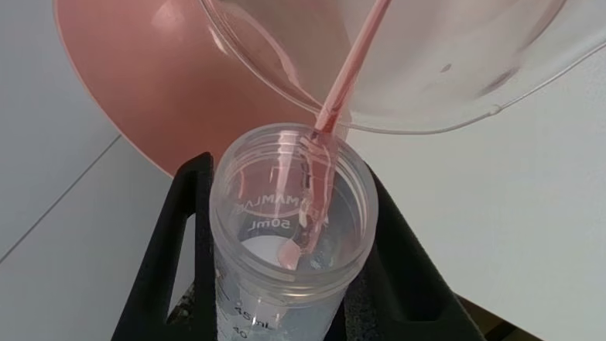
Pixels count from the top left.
<question>Which of the point at x=476, y=264 and the point at x=419, y=71 is the camera farther from? Answer in JSON.</question>
<answer>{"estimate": "point at x=476, y=264"}</answer>
<question>Which of these is closer to the viewer: the point at x=438, y=101 or the point at x=423, y=287? Answer in JSON.</question>
<answer>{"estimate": "point at x=423, y=287"}</answer>
<question>depth from camera for the point at x=515, y=97
[centimeters] No need to be exact. Answer in JSON.</question>
<answer>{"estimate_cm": 23}</answer>
<question>What is the direct line distance between the point at x=438, y=101 and the point at x=476, y=264 in centimeters? No need to be exact. Answer in JSON.</question>
<answer>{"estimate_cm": 14}</answer>
<question>How far from the camera would you say the point at x=89, y=5 is in centimeters? No need to be exact. Answer in JSON.</question>
<answer>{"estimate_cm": 23}</answer>
